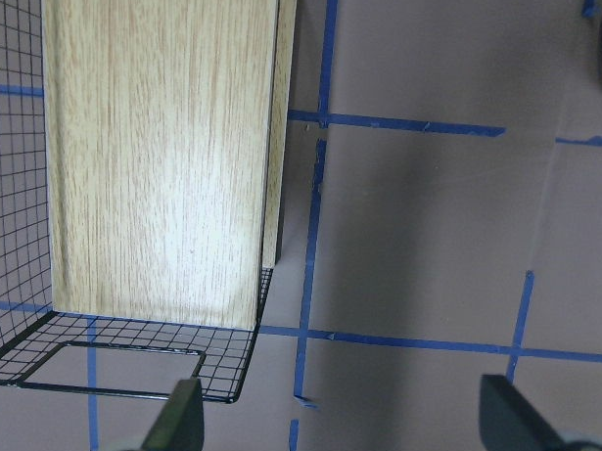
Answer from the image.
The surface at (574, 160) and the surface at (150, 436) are 49 cm apart.
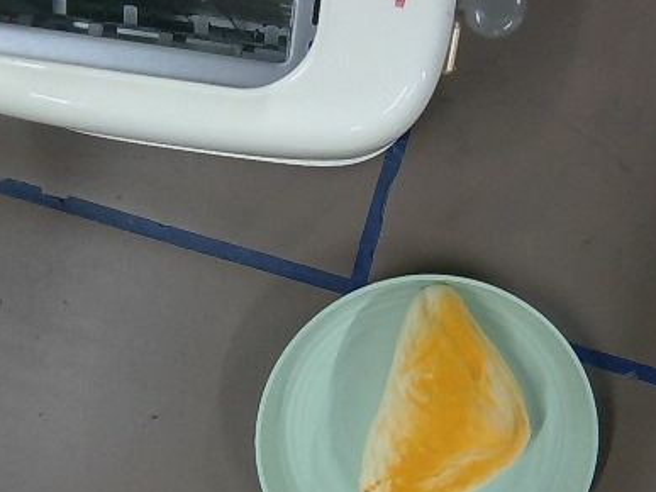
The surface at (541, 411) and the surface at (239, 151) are 26 cm apart.
